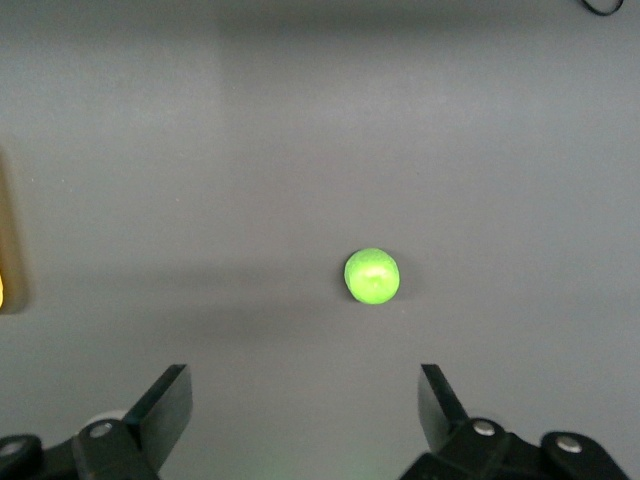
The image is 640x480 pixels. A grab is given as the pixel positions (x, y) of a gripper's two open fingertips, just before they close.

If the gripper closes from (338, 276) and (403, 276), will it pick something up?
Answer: Yes

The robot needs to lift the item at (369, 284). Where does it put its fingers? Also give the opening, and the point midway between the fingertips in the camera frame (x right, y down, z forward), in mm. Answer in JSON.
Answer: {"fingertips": [[341, 287], [402, 262]], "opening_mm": 90, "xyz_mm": [67, 46, 531]}

